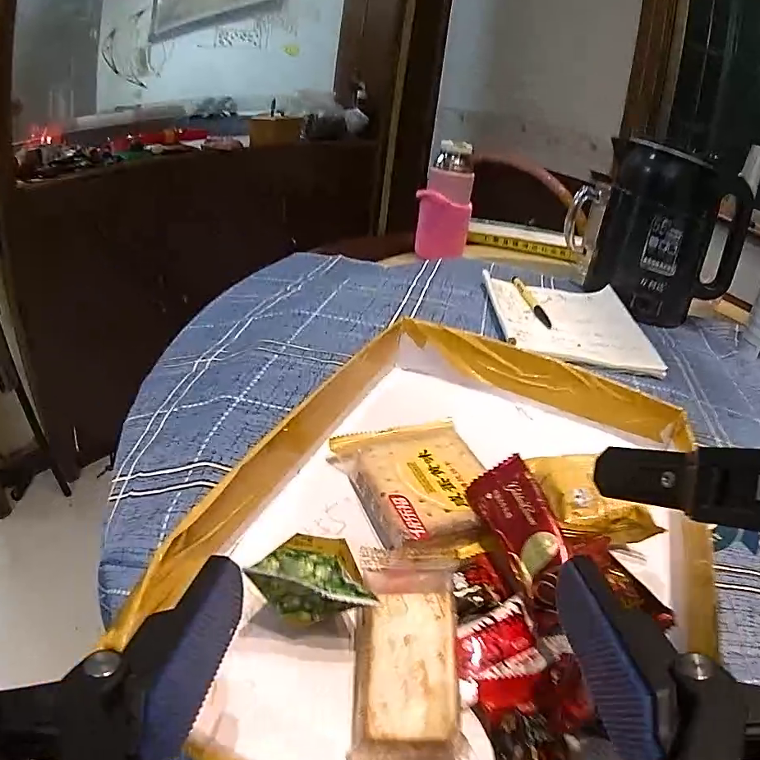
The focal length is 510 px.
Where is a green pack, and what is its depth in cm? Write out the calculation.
Pixel: (314, 576)
Edge pixels: (287, 541), (326, 615)
Apparent span = sqrt((326 - 287)^2 + (615 - 541)^2) = 84 px
Actual span ≈ 3.3 cm
Depth = focal length * actual span / apparent span = 510 * 3.3 / 84 = 20.0 cm
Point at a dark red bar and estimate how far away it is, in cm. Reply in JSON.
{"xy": [518, 521], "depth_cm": 23.0}
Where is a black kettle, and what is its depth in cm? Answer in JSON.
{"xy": [656, 237], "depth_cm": 52.5}
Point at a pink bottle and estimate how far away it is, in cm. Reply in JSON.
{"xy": [442, 206], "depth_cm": 67.8}
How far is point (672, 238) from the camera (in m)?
0.520
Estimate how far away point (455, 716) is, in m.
0.164
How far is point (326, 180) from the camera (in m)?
1.437
